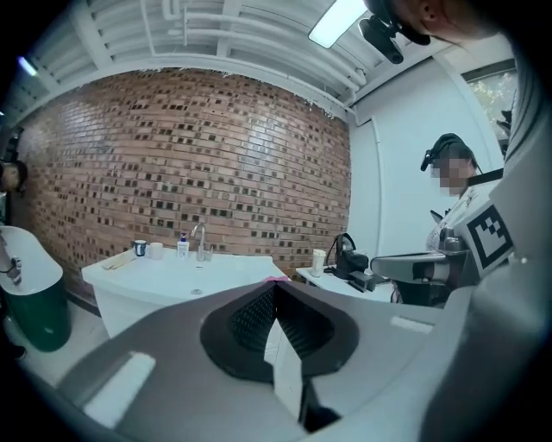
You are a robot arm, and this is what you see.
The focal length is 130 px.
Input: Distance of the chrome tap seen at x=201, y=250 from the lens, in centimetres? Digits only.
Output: 75.7
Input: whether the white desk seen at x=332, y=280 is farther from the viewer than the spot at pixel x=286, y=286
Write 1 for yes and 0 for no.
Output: 1
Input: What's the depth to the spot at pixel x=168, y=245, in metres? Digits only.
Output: 0.736
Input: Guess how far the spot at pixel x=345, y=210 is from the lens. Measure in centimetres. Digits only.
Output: 133.7
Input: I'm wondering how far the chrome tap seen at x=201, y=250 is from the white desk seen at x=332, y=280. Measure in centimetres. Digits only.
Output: 90.0
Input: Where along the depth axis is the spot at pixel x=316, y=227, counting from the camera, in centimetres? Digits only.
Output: 118.9
